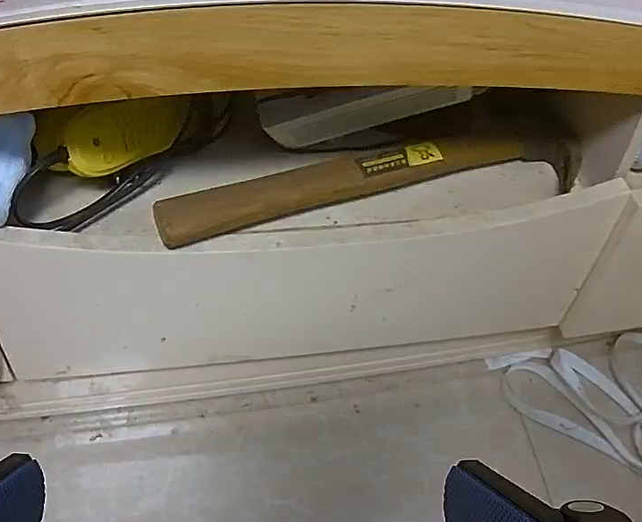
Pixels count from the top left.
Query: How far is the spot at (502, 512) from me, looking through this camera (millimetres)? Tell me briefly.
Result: Around 114 millimeters.
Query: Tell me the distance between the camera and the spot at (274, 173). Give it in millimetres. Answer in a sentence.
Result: The depth is 426 millimeters.
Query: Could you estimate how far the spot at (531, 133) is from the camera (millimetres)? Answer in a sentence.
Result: I'd estimate 494 millimeters.
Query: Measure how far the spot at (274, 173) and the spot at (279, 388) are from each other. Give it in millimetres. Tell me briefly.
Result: Somewhere around 206 millimeters.
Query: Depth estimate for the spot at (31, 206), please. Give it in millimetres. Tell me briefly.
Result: Depth: 406 millimeters.
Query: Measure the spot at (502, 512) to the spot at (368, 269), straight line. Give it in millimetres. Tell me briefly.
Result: About 338 millimeters.
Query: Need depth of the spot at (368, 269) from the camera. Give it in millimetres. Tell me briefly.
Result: 450 millimeters, roughly.
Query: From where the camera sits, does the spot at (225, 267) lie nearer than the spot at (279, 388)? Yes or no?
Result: yes
